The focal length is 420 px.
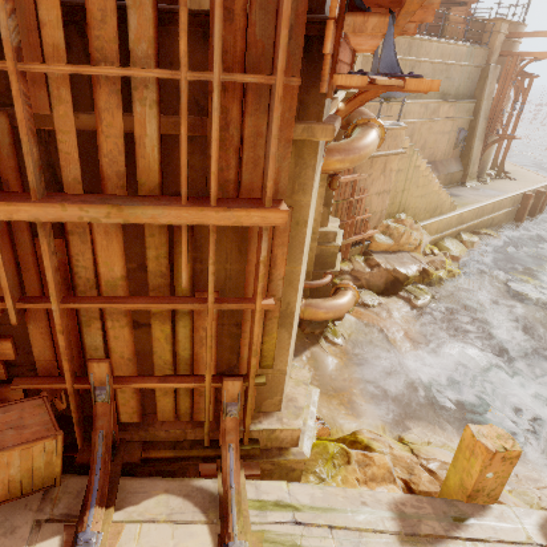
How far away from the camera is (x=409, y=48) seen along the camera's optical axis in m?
17.1

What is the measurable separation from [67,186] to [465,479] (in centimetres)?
510

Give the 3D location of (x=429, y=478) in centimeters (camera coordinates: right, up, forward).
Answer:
(207, -278, 572)

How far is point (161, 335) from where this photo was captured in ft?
12.8

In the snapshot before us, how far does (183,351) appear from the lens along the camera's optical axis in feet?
13.2

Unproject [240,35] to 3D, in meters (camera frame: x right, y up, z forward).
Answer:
(-0.24, 1.60, 3.04)

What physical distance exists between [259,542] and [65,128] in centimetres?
378

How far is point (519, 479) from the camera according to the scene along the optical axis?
7.65 m

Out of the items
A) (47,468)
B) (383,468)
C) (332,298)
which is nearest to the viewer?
(47,468)

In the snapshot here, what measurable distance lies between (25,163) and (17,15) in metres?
0.91

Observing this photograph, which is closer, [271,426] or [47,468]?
[47,468]

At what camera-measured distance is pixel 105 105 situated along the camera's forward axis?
9.99 feet

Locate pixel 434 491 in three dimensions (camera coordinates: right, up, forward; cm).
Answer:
(209, -288, 558)

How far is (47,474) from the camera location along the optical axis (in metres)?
3.39

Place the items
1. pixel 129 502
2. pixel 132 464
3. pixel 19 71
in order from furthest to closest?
pixel 132 464 > pixel 129 502 > pixel 19 71

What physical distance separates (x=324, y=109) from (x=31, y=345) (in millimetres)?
3362

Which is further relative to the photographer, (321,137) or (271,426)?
(271,426)

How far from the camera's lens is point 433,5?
395cm

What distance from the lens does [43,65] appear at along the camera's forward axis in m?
2.72

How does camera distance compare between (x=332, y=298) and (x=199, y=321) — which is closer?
(x=199, y=321)

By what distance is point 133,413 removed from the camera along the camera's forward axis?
425 cm

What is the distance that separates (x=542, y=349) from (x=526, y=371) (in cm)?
133

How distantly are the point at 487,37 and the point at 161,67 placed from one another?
74.5 ft
